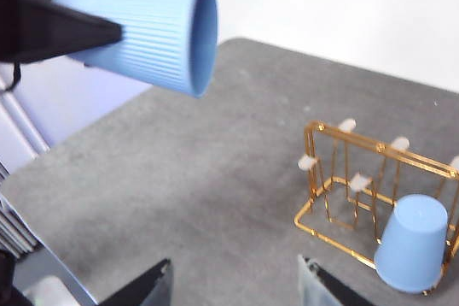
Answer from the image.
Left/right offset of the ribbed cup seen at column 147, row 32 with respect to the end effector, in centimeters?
6.3 cm to the left
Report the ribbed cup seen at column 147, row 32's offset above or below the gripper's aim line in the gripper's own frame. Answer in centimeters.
7.9 cm up
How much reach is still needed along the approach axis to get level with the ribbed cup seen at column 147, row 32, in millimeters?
173 mm
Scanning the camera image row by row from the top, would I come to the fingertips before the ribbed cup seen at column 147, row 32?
no
